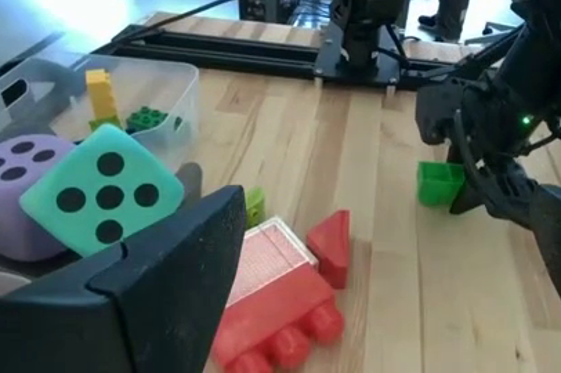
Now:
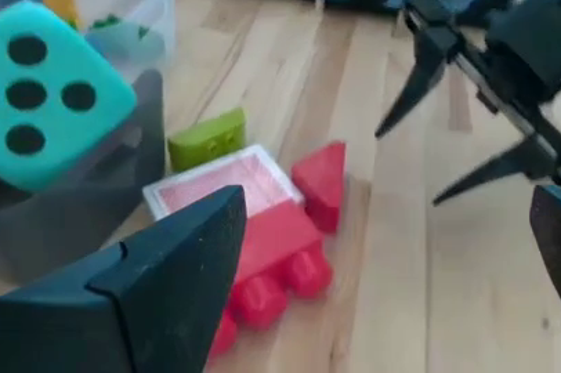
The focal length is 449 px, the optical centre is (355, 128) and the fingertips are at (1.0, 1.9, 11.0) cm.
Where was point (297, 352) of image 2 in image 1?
out of view
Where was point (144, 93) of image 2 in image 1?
[188, 183]
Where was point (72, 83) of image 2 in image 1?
[141, 186]
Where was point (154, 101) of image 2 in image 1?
[195, 190]
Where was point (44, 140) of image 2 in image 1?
[122, 231]
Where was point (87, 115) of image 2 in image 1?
[152, 209]
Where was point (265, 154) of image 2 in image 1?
[283, 224]
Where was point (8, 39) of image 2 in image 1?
[98, 158]
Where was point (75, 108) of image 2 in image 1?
[143, 204]
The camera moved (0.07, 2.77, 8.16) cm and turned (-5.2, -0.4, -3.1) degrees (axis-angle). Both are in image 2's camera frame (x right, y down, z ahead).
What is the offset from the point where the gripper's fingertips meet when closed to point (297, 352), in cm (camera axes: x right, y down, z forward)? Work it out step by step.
Match in image 1: out of view, so can't triangulate
Estimated depth ≈ 25.3 cm
Right of the camera = (x - centre x) × depth / focal length = (297 - 355) × 25.3 / 449 = -3.3 cm
Down from the camera = (y - centre y) × depth / focal length = (352 - 128) × 25.3 / 449 = 12.6 cm
Offset = (right, down, depth) - fingertips = (-3.3, 12.6, 25.3) - (1.0, 1.9, 11.0) = (-4.3, 10.7, 14.3) cm
If I closed now, would that point be between the fingertips? no
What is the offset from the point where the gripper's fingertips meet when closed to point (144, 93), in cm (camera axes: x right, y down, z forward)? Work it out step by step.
Match in image 1: (188, 183)
Lens distortion: small
With the camera's turn undone = (188, 183) rotated by (5.2, 0.4, 3.1) degrees = (191, 133)
Disparity in x = 191 - 144 = 47 px
Pixels from centre = 191 - 355 = -164 px
Depth = (focal length × move right - pixels from centre × move ahead) / disparity = (449 × 0.07 - (-164) × 8.16) / 47 = (31.43 - (-1338.24)) / 47 = 1369.67 / 47 = 29.1 cm
Right of the camera = (x - centre x) × depth / focal length = (144 - 355) × 29.1 / 449 = -13.7 cm
Down from the camera = (y - centre y) × depth / focal length = (93 - 128) × 29.1 / 449 = -2.3 cm
Offset = (right, down, depth) - fingertips = (-13.7, -2.3, 29.1) - (1.0, 1.9, 11.0) = (-14.7, -4.2, 18.1) cm
If I closed now, would that point be between the fingertips? no
